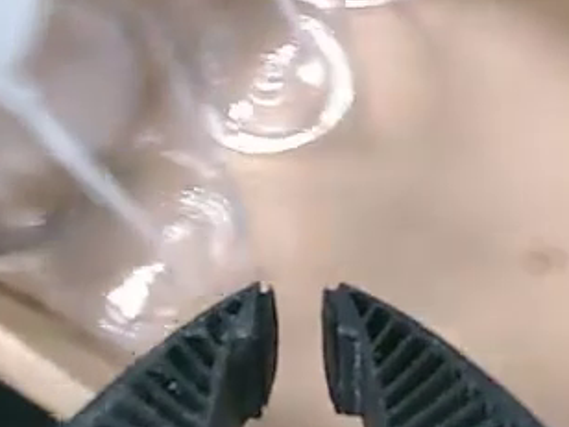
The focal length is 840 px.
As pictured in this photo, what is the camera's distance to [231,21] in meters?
0.205

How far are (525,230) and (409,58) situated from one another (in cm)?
5.0

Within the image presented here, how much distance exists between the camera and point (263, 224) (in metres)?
0.193

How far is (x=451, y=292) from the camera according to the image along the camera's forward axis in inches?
7.16

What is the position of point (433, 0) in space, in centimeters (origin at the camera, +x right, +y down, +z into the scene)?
(3.7, -5.3, 20.5)

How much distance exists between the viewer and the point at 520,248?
0.183 m

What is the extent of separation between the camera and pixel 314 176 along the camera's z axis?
0.194 meters

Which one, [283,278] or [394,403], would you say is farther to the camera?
[283,278]

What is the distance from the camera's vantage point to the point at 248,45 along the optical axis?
205 mm

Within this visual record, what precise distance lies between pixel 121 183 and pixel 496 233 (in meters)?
0.087

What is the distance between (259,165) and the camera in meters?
0.197

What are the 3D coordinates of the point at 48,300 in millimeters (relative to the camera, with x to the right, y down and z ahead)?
(-51, 19, 189)

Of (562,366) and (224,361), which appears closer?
(224,361)

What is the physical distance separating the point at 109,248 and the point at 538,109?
4.10 inches

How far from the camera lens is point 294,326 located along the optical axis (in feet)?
0.609

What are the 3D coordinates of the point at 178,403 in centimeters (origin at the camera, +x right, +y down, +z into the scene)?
(-1.3, 2.3, 10.5)

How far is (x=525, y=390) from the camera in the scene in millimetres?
174

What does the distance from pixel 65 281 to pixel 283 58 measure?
7.2cm

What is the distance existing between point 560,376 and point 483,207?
0.040m

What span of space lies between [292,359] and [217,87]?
2.64 inches
